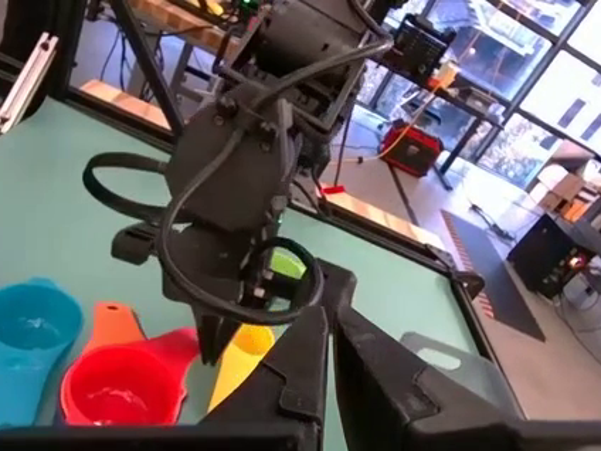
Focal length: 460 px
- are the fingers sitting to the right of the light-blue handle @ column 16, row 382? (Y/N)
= Y
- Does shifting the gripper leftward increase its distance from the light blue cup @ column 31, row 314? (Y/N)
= N
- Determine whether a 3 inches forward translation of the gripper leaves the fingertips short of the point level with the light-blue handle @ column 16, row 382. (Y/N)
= Y
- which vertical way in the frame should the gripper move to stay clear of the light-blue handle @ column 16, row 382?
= up
